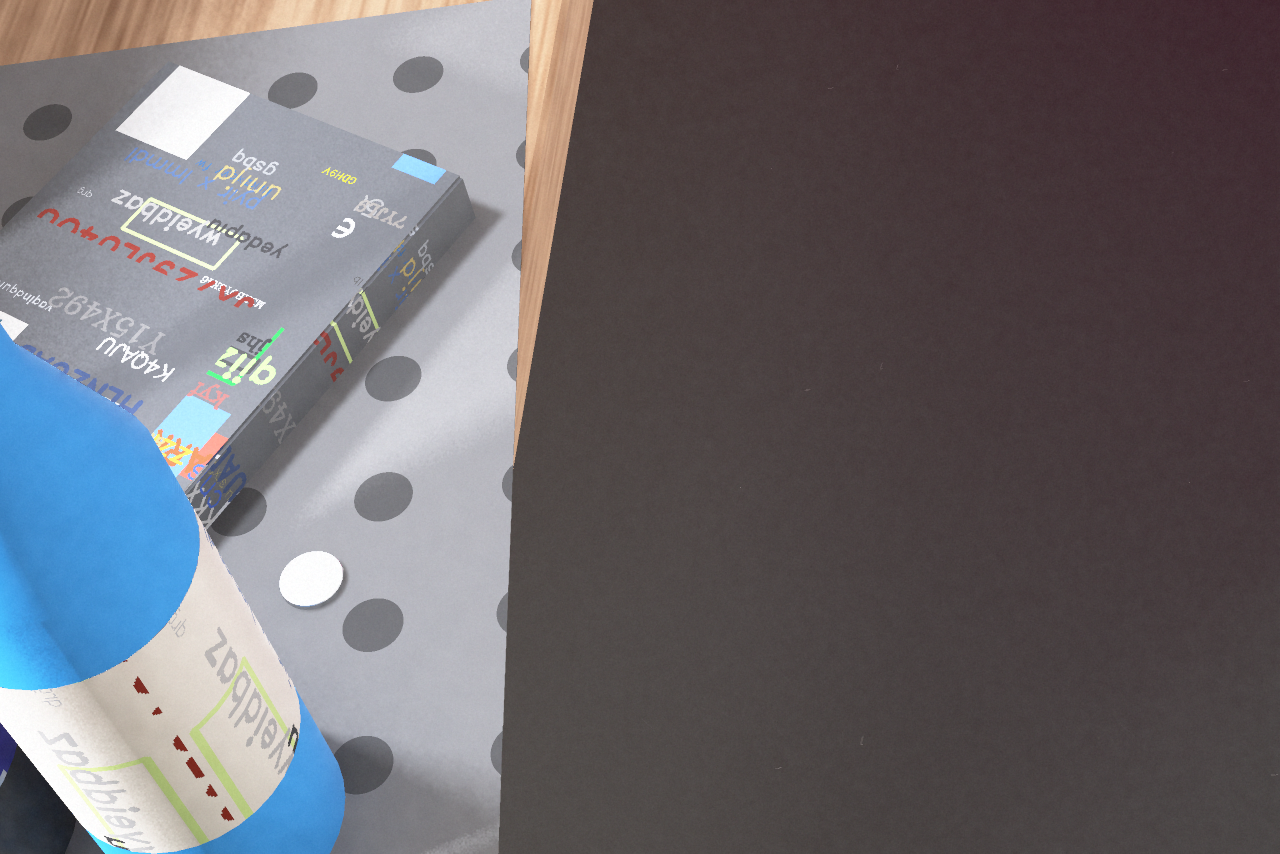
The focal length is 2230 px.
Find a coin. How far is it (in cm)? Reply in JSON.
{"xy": [311, 580], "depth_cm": 60.8}
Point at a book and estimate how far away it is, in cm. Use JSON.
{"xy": [220, 267], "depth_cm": 66.3}
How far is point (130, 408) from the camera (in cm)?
63.5
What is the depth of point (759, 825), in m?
1.55
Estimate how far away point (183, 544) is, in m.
0.47
